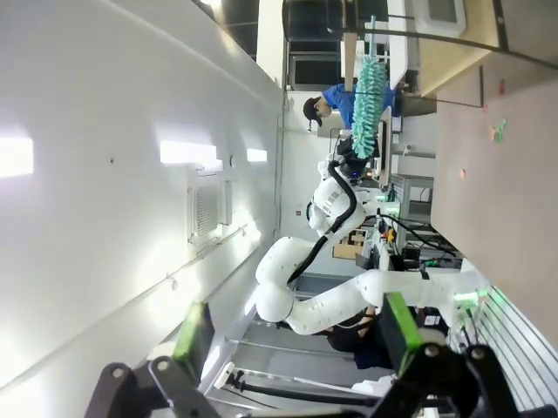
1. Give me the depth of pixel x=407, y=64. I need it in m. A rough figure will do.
1.5m
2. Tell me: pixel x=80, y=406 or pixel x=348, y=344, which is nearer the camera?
pixel x=80, y=406
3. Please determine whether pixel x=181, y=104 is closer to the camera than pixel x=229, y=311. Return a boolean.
true
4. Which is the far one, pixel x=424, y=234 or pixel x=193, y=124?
pixel x=193, y=124
